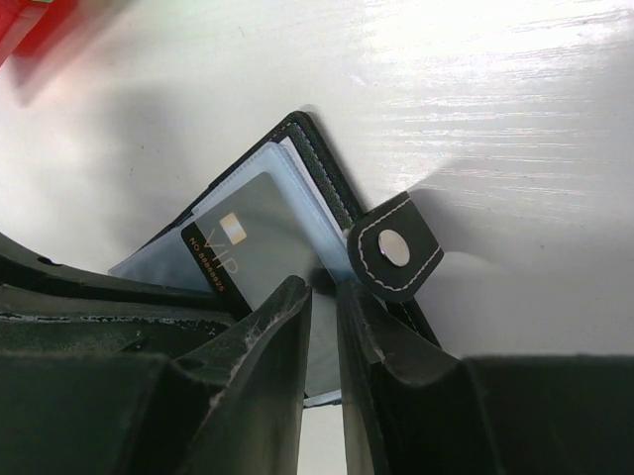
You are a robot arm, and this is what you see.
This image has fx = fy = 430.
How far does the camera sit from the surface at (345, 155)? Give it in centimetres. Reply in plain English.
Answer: The depth of the surface at (345, 155) is 14.3 centimetres.
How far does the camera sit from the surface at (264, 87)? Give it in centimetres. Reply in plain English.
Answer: The depth of the surface at (264, 87) is 15.4 centimetres.
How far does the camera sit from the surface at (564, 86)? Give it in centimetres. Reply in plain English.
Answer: The depth of the surface at (564, 86) is 10.1 centimetres.
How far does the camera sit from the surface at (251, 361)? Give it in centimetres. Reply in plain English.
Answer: The depth of the surface at (251, 361) is 7.4 centimetres.
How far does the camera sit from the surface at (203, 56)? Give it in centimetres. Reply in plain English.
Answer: The depth of the surface at (203, 56) is 16.6 centimetres.
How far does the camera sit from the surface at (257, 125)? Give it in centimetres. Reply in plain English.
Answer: The depth of the surface at (257, 125) is 16.1 centimetres.
